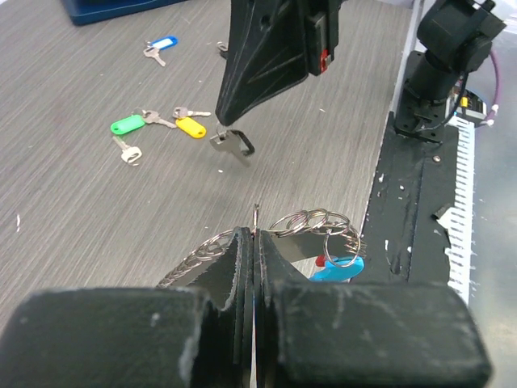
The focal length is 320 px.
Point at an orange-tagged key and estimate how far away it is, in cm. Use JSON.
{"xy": [186, 124], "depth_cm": 43.8}
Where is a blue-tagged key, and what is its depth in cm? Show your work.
Pixel: (166, 42)
Edge pixels: (154, 46), (177, 38)
Size in the image = √((177 − 154)² + (46 − 38)²) = 24 px
Actual size ≈ 4.2 cm
Depth = focal length × actual size ÷ size in the image = 320 × 4.2 ÷ 24 = 56.0 cm
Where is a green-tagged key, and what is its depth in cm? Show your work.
Pixel: (132, 123)
Edge pixels: (111, 131), (142, 119)
Size in the image = √((142 − 111)² + (131 − 119)²) = 33 px
Actual size ≈ 4.4 cm
Depth = focal length × actual size ÷ size in the image = 320 × 4.4 ÷ 33 = 42.7 cm
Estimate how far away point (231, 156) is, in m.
0.421
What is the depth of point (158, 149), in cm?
42.0
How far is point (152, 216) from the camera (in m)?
0.371
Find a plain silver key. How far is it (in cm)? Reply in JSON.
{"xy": [151, 52], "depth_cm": 51.5}
